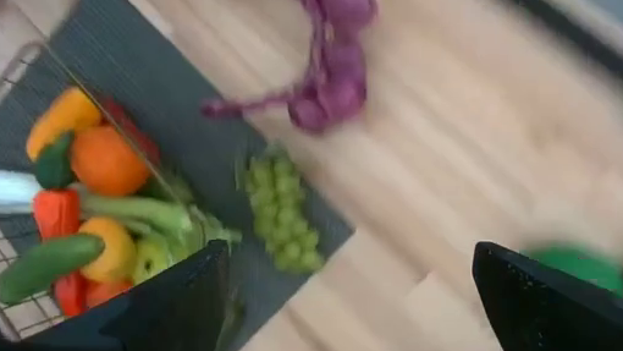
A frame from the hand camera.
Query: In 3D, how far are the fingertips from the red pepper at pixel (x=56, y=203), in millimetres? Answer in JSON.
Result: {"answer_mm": 381}
